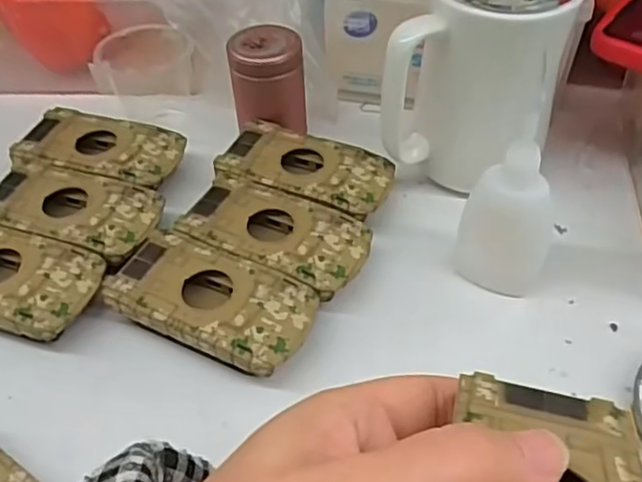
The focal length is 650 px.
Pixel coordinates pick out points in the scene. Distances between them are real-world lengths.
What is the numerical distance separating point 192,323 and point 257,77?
0.162 m

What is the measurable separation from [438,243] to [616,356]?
0.330 ft

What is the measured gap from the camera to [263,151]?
1.238ft

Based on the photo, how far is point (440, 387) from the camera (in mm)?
209

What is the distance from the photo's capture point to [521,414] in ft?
0.614

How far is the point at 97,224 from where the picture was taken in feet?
1.116

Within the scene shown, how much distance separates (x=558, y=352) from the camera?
1.011ft

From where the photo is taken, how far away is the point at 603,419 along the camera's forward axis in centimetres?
18.8

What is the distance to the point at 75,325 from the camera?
31.7 centimetres

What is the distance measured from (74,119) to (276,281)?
0.187m

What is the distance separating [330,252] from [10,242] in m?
0.164

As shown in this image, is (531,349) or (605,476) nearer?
(605,476)

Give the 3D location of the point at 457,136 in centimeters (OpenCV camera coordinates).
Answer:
(7.4, -5.7, 35.6)

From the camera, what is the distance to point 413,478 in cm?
14.2

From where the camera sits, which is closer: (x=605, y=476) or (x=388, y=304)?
(x=605, y=476)

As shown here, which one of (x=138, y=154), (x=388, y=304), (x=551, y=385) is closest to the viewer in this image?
(x=551, y=385)

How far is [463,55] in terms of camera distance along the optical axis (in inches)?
12.77

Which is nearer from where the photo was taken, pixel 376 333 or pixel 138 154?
pixel 376 333

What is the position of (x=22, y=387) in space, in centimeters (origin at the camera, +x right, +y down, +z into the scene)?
(-13.8, 6.8, 30.1)

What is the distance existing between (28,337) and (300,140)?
0.182 meters

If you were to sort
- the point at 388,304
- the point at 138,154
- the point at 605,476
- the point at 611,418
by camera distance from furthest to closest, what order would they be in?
the point at 138,154 → the point at 388,304 → the point at 611,418 → the point at 605,476

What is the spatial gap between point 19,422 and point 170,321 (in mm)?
82

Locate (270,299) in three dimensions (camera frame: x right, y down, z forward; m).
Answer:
(-0.023, 0.027, 0.305)
